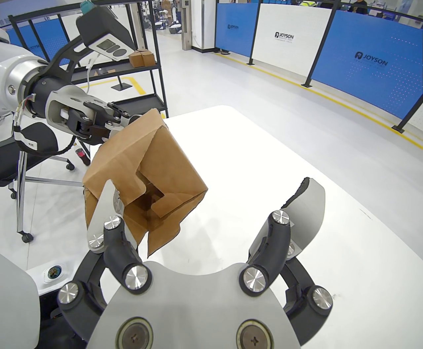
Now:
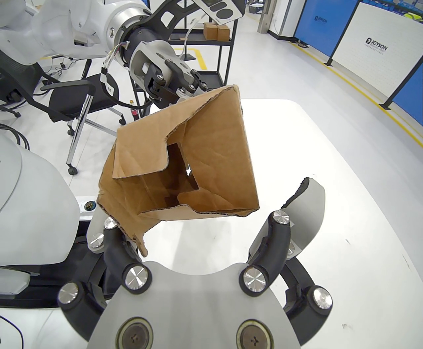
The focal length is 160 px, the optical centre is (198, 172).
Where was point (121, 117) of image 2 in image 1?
[67, 163]
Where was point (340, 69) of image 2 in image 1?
[262, 65]
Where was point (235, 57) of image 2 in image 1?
[167, 77]
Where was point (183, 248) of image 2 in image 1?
hidden
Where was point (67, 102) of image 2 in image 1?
[0, 166]
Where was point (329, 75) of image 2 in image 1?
[254, 73]
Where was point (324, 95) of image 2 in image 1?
[255, 89]
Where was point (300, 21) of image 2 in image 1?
[217, 32]
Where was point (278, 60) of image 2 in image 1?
[208, 71]
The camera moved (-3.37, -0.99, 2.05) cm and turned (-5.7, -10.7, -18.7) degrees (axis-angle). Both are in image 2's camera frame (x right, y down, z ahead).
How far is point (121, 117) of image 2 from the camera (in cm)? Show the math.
Same point in image 1: (67, 163)
Lens distortion: small
With the camera's turn undone = (67, 163) rotated by (5.7, 10.7, 18.7) degrees = (119, 116)
Disparity in x = 119 - 121 = -2 px, too small to triangulate
Estimated depth: about 153.7 cm
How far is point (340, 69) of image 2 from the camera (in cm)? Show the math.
Same point in image 1: (262, 65)
Lens distortion: too large to triangulate
Estimated depth: about 238.9 cm
